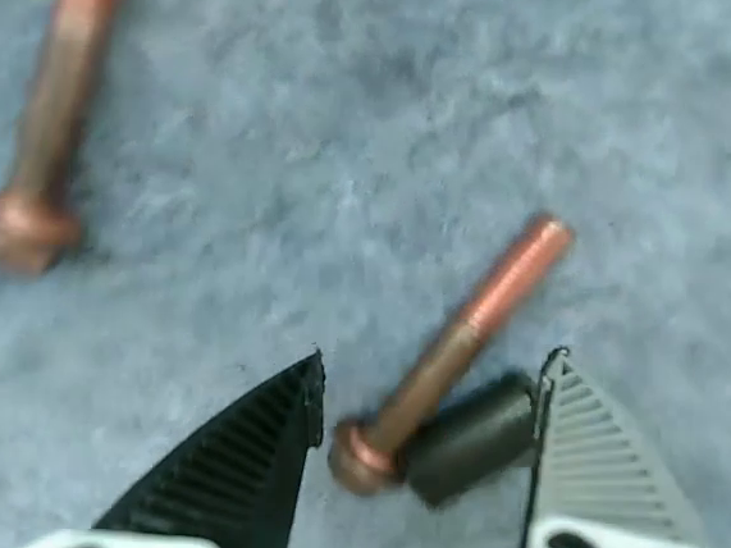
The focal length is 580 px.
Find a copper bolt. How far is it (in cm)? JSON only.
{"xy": [460, 347], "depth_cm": 12.9}
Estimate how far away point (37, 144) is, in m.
0.110
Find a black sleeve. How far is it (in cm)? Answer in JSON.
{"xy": [473, 441], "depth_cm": 13.1}
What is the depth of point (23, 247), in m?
0.114
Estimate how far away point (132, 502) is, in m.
0.086
